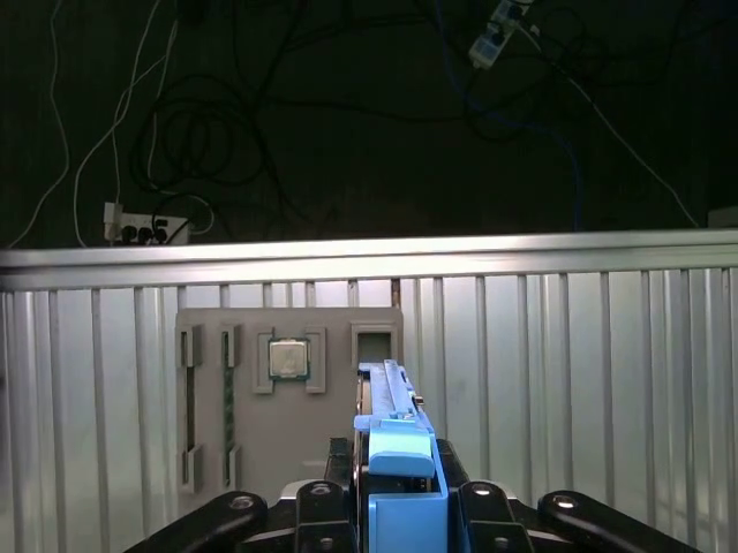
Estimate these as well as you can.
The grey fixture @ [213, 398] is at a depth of 0.41 m.
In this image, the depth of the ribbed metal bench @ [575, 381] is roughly 0.43 m.
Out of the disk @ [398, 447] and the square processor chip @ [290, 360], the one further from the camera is the square processor chip.
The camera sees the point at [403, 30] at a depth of 1.25 m.
